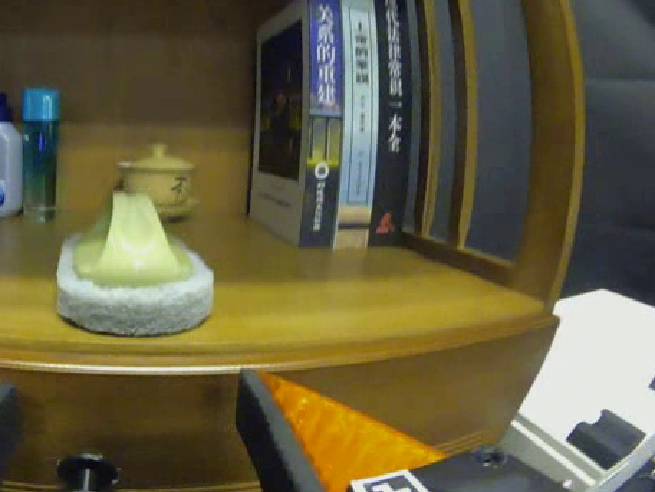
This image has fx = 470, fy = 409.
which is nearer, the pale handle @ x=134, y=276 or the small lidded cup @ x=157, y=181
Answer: the pale handle
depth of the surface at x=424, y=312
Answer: 0.270 m
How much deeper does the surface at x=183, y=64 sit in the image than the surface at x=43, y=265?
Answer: 0.229 m
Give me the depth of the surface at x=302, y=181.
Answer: 0.401 m
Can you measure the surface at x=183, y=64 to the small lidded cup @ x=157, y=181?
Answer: 0.185 m
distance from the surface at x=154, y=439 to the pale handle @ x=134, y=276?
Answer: 0.087 m
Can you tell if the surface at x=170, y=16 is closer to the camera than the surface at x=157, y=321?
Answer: no
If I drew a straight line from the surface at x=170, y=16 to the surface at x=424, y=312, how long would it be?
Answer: 0.464 m
